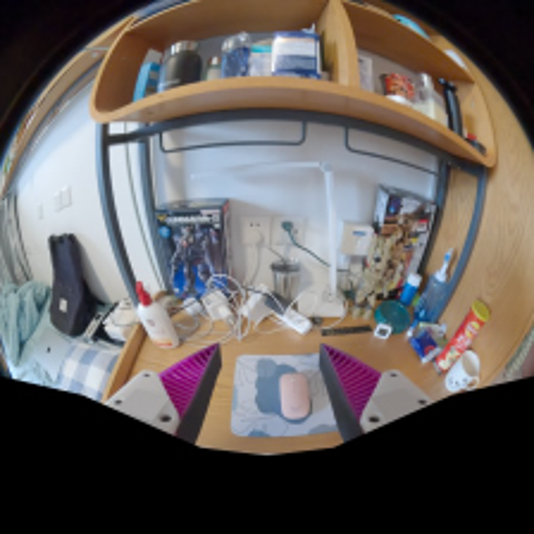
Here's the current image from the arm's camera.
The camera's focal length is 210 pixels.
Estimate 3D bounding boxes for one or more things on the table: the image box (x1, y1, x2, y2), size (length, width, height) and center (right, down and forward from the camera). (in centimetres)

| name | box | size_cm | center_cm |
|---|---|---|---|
| white bottle with red cap | [136, 281, 181, 348] | [7.9, 3.3, 17.0] | [-26.2, 14.4, 44.8] |
| white power strip | [279, 308, 312, 334] | [8.7, 3.3, 4.6] | [7.6, 15.6, 54.1] |

